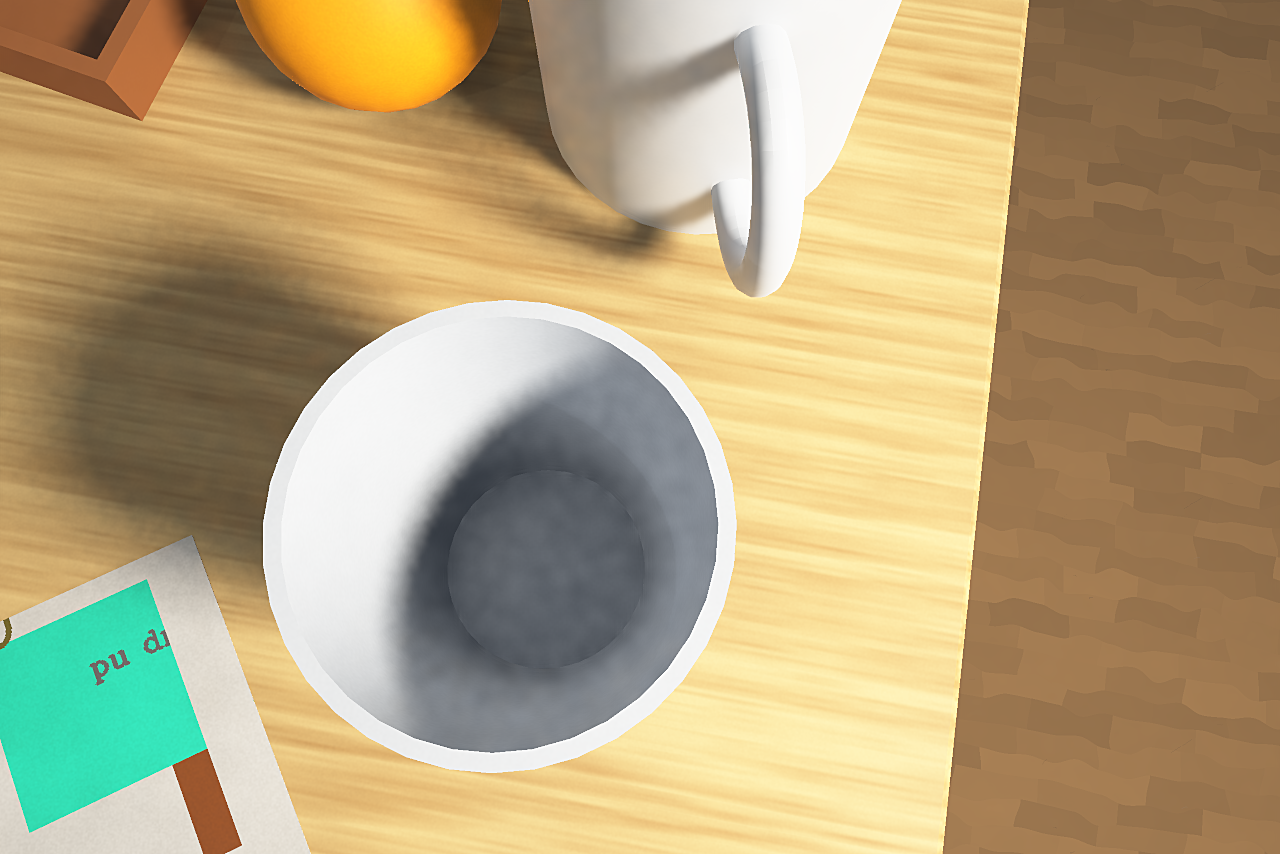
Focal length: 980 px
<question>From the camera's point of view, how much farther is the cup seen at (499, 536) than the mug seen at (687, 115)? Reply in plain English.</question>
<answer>The cup seen at (499, 536) is 3 cm farther back.</answer>
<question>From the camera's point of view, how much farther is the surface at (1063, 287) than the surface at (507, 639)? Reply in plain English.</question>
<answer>The surface at (1063, 287) is 83 cm farther back.</answer>
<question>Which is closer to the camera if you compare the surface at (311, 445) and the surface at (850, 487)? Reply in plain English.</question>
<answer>The surface at (311, 445) is nearer.</answer>
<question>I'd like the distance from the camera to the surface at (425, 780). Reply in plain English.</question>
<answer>It's about 23 cm away.</answer>
